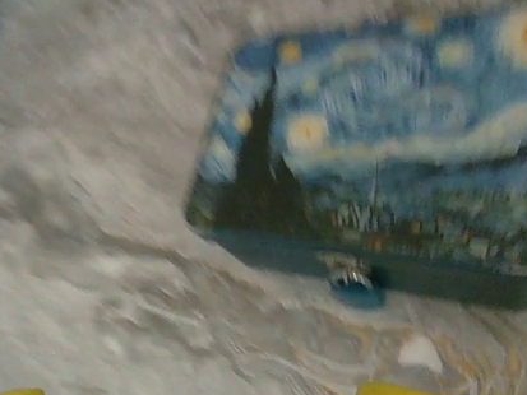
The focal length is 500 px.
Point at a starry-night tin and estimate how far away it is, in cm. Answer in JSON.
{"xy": [396, 154], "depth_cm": 22.9}
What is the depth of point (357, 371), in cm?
27.2
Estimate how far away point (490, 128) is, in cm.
21.3
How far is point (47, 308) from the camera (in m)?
0.402
